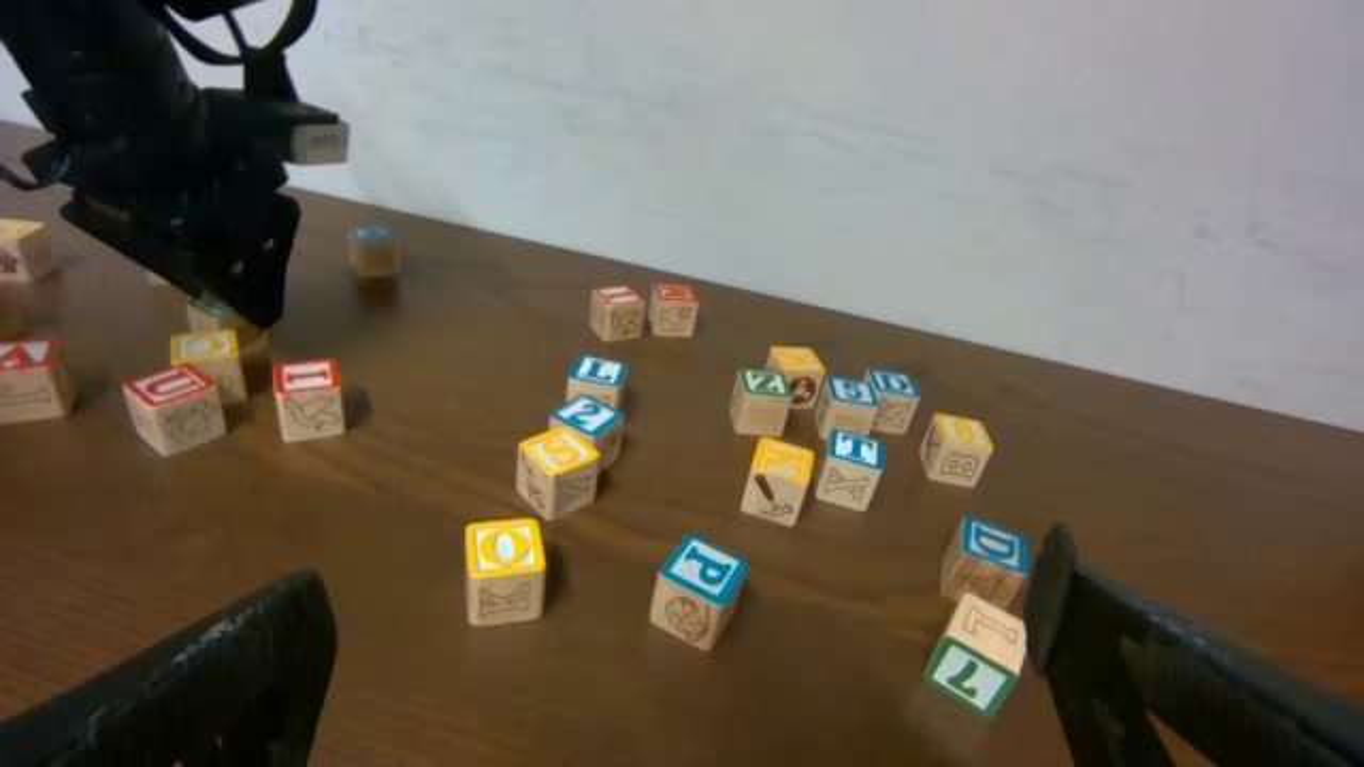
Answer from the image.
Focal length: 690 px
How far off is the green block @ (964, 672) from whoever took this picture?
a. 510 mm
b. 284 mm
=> b. 284 mm
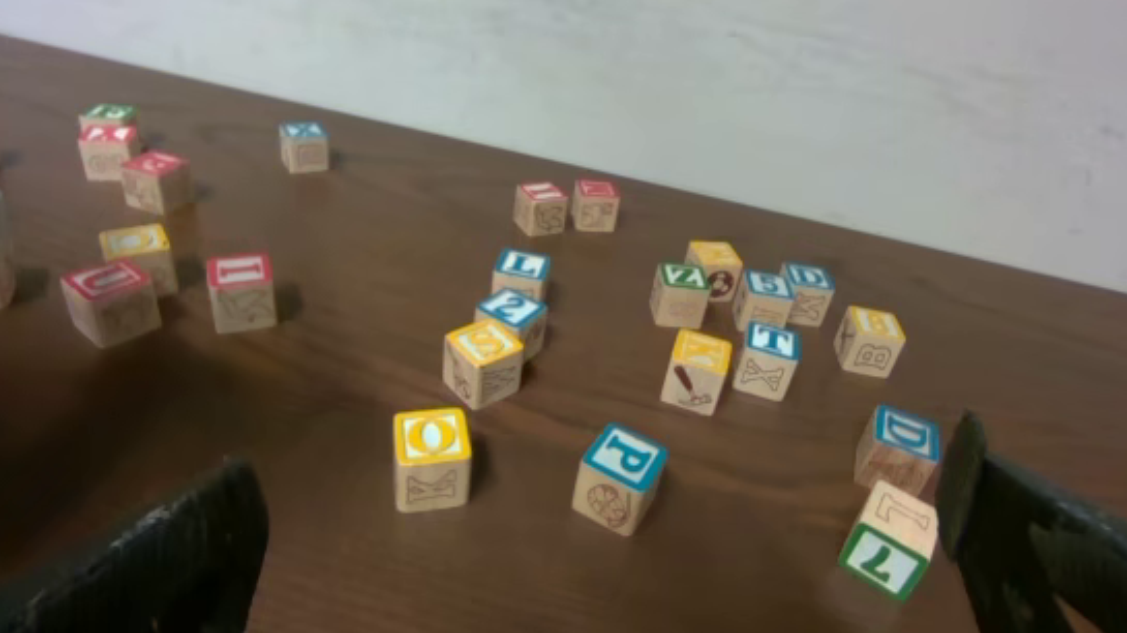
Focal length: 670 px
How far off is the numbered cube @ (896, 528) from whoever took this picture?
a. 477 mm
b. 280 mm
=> b. 280 mm
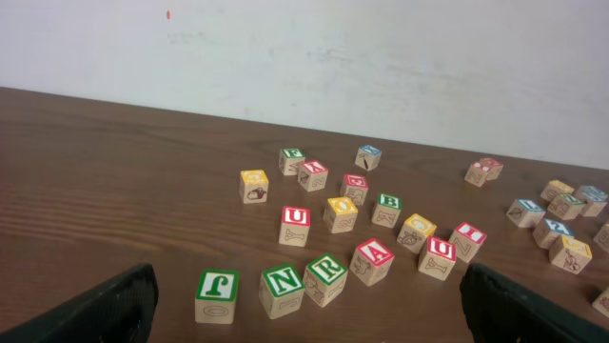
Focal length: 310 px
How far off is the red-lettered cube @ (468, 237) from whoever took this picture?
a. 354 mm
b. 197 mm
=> a. 354 mm
